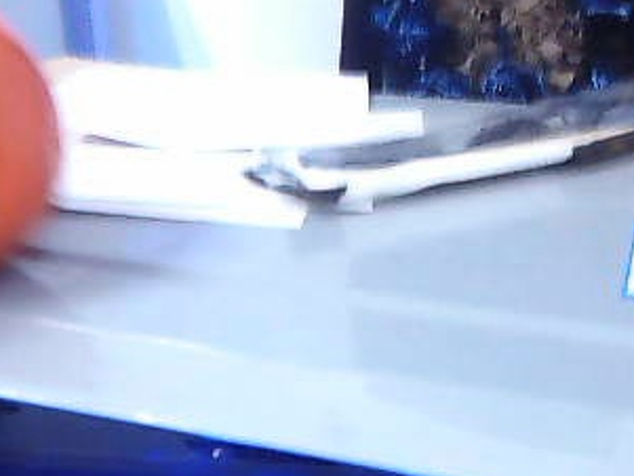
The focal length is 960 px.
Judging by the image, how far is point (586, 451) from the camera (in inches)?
7.44

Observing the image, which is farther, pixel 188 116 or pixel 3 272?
pixel 188 116

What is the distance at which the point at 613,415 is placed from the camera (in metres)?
0.200

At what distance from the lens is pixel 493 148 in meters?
0.349

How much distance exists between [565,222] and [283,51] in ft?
1.864

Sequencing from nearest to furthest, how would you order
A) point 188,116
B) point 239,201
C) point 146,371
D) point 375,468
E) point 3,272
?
point 375,468 → point 146,371 → point 3,272 → point 239,201 → point 188,116

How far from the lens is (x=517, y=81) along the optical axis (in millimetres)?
622

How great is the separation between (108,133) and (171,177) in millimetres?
59

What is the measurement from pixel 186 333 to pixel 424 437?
72mm

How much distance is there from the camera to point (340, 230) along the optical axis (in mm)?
302

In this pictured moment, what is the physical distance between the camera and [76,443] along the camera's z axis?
212 millimetres

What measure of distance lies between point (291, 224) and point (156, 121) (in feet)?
0.422

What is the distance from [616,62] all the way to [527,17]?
0.209 ft

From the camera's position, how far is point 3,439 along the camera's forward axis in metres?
0.219

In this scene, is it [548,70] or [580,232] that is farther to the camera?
[548,70]

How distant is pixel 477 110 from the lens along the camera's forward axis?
17.56 inches

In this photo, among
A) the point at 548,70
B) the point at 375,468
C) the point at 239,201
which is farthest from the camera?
the point at 548,70

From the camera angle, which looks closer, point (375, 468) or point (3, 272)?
point (375, 468)

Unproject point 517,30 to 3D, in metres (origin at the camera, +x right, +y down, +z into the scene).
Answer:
(0.128, -0.132, 0.626)

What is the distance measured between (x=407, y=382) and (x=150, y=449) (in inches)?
2.32

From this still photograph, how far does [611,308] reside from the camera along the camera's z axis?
0.249 metres

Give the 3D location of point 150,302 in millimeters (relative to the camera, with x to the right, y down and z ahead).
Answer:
(-44, 17, 255)

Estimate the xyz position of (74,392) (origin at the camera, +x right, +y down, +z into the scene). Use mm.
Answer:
(-54, 35, 213)
